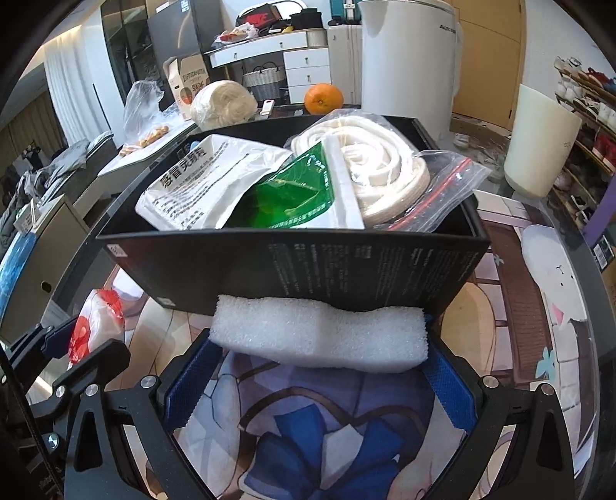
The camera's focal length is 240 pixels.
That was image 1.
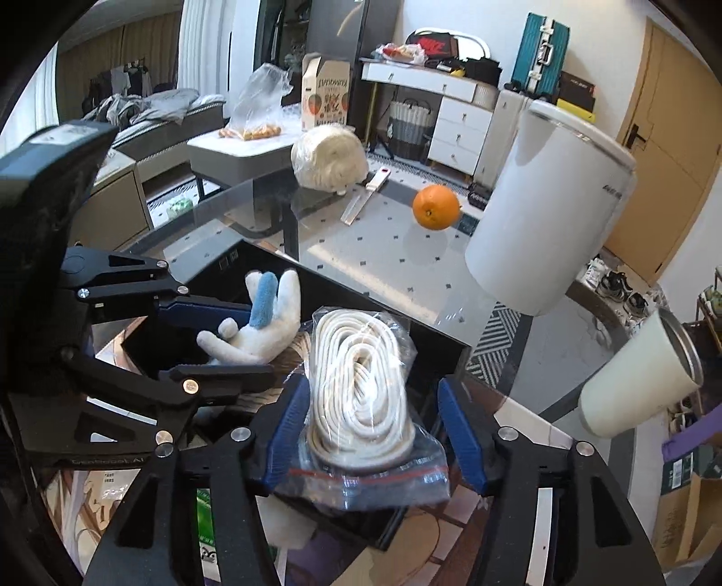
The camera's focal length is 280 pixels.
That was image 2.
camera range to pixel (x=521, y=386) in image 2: 9 inches.
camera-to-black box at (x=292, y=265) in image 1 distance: 3 inches.
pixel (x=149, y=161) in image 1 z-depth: 25 inches.
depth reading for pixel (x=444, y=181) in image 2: 67 inches.
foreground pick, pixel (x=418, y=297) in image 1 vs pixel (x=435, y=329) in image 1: Pixel (x=418, y=297) in image 1.
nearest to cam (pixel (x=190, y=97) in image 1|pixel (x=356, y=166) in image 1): Pixel (x=356, y=166) in image 1.
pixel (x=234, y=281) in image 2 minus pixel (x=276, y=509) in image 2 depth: 2 inches.
